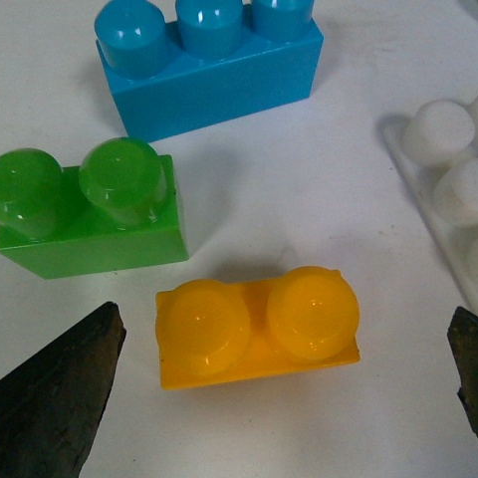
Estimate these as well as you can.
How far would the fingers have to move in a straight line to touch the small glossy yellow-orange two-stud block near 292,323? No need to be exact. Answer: around 1 cm
